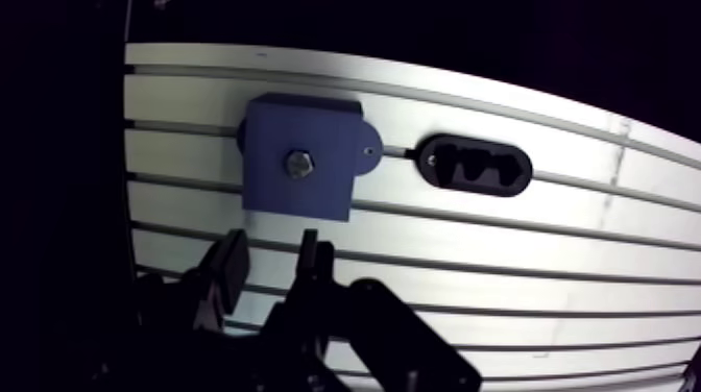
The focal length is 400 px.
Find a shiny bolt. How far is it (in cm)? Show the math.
Pixel: (297, 163)
Edge pixels: (286, 165), (313, 165)
Size in pixels = 313 − 286 = 27 px
Real size ≈ 1.8 cm
Depth = focal length × real size / size in pixels = 400 × 1.8 / 27 = 26.7 cm
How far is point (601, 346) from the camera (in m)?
0.41
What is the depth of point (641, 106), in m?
0.30
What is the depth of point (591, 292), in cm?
37.8
